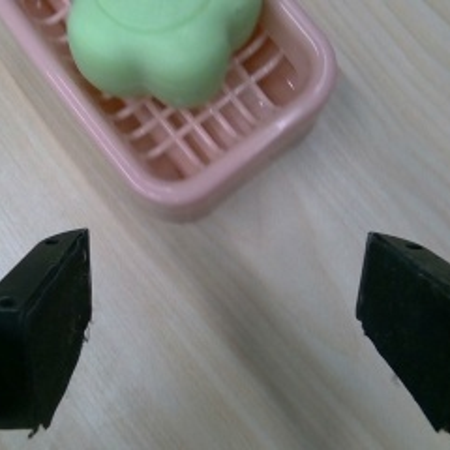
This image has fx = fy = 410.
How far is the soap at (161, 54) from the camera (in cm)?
12.7
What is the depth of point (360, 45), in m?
0.17
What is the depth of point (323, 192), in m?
0.17
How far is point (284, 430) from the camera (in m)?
0.16
